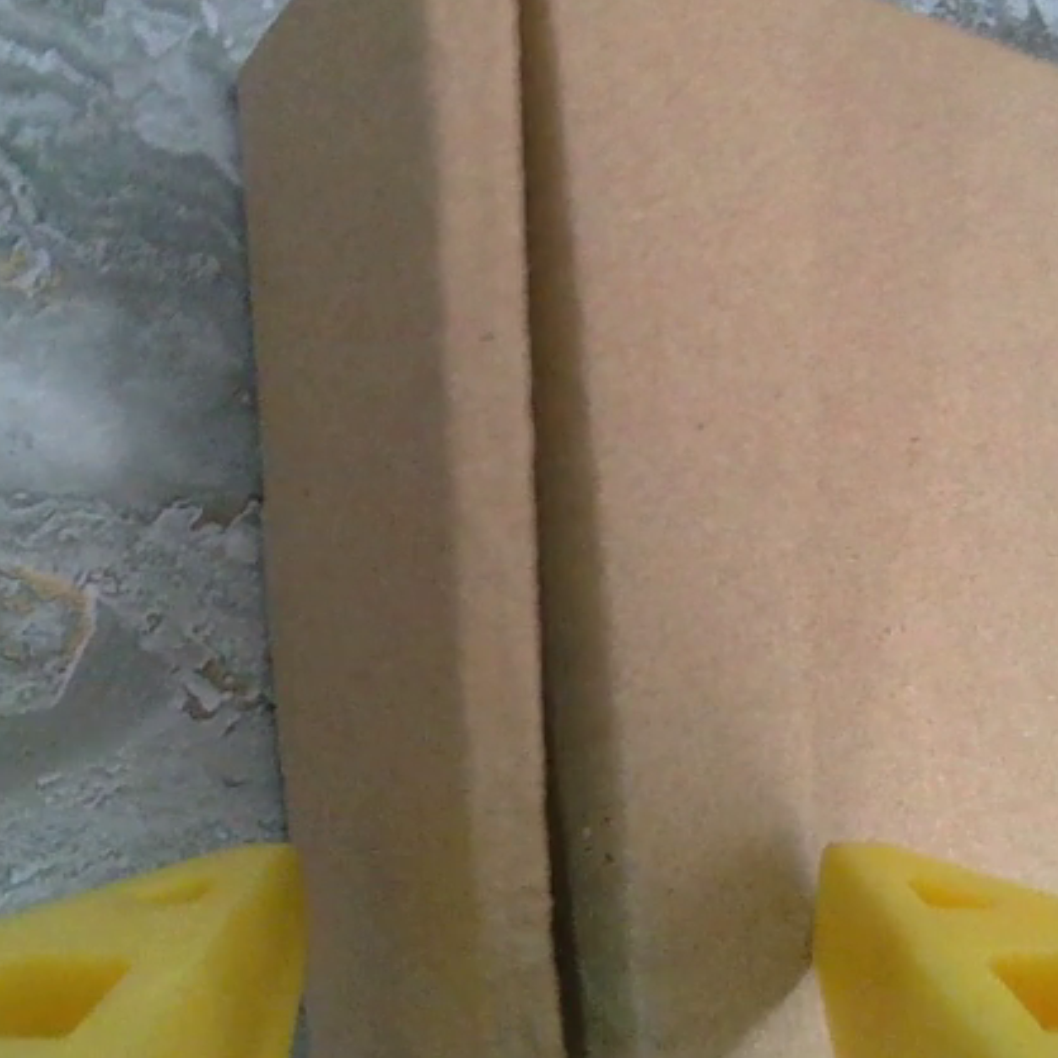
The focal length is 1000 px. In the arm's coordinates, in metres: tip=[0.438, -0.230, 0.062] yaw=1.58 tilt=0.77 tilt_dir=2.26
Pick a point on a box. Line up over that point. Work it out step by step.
Box: pixel (803, 421)
Going straight down, the gripper lands at: (557, 899)
Offset right in the image ≈ 0.020 m
Offset up in the image ≈ 0.045 m
Image right, in the arm's axes = (cos(yaw), sin(yaw)) = (cos(1.58), sin(1.58)) = (-0.009, 1.000)
Image up, in the arm's axes = (-sin(yaw), cos(yaw)) = (-1.000, -0.009)
Move = offset right × image right + offset up × image up = 0.020 × (-0.009, 1.000) + 0.045 × (-1.000, -0.009) = (-0.045, 0.020) m
New position = tip + move = (0.438, -0.230) + (-0.045, 0.020) = (0.393, -0.210) m
Distance to move = √((-0.045)² + 0.020²) = 0.049 m
Lined up before moving (within 0.02 m)? 0.049 ≥ 0.02, so no
